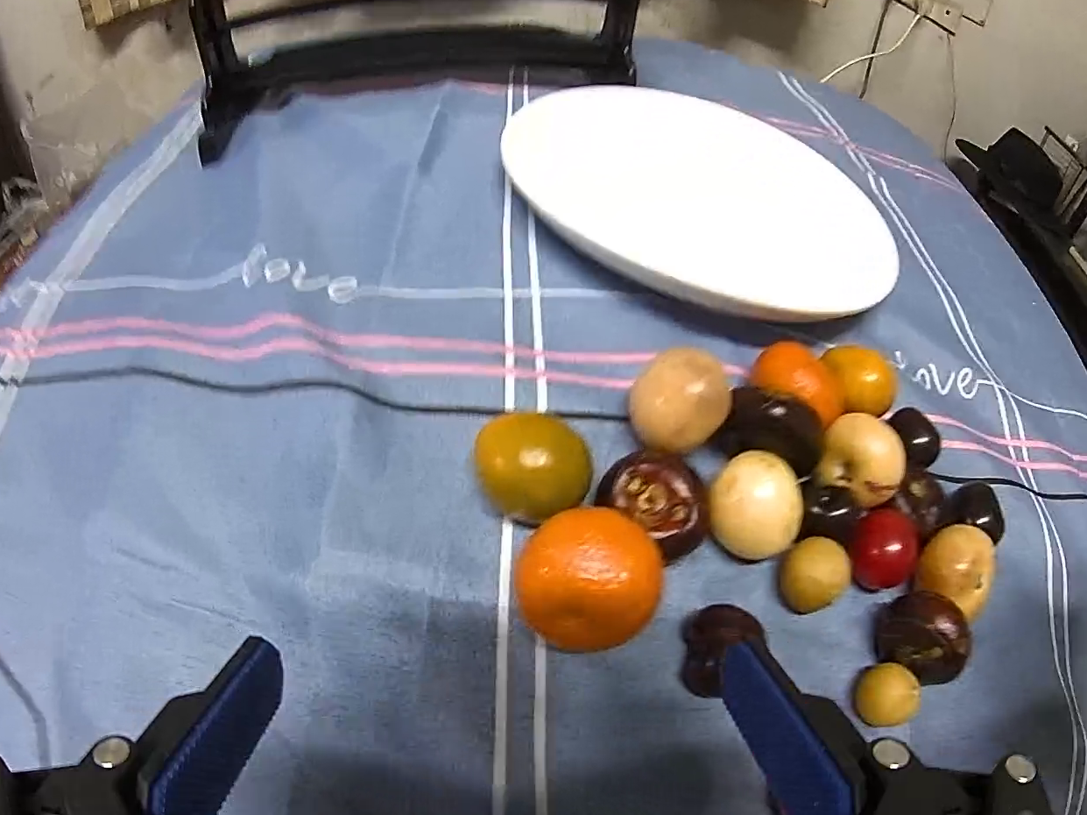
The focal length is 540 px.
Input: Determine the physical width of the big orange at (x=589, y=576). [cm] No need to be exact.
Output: About 4 centimetres.
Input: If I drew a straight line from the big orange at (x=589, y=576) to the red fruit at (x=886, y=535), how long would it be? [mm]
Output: I get 129 millimetres.
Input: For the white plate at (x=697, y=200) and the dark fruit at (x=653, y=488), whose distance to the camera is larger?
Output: The white plate is deeper.
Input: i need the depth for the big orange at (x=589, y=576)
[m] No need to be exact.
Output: It's about 0.15 metres away.
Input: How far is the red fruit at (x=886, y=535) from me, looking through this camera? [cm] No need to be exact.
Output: Its depth is about 17 centimetres.
